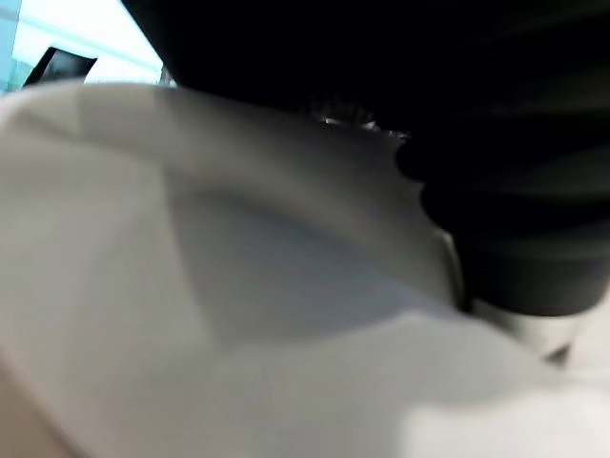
Measured point to point, the surface at (x=114, y=258) and the surface at (x=142, y=359) are 47 millimeters apart.
Along the camera's viewing axis, the surface at (x=142, y=359) is 111 millimeters out.
In this image, the depth of the surface at (x=543, y=177) is roughly 75 millimeters.
